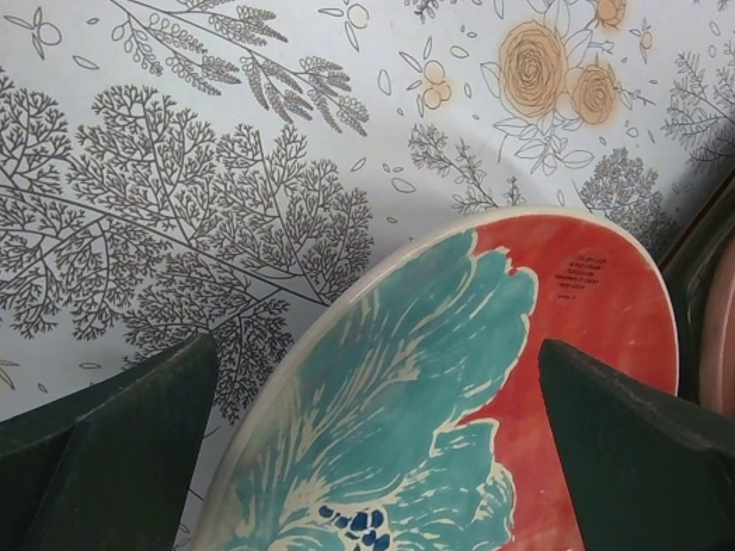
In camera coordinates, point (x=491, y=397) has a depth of 20 cm.
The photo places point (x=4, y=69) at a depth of 15 cm.
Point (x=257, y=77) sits 18 cm from the camera.
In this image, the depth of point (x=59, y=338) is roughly 17 cm.
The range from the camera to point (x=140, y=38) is 16 cm.
